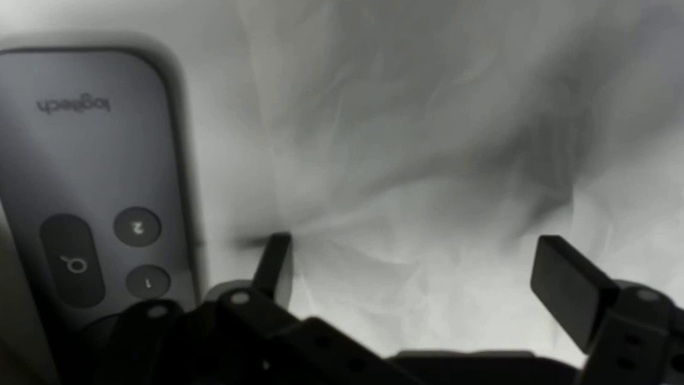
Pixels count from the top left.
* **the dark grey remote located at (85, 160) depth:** 4.7 inches.
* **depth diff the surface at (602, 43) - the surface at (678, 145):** -1.1 inches.
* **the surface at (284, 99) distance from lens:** 5.3 inches.
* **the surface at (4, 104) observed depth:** 4.3 inches.
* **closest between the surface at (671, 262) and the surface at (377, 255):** The surface at (377, 255).
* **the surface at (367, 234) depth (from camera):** 6.4 inches.
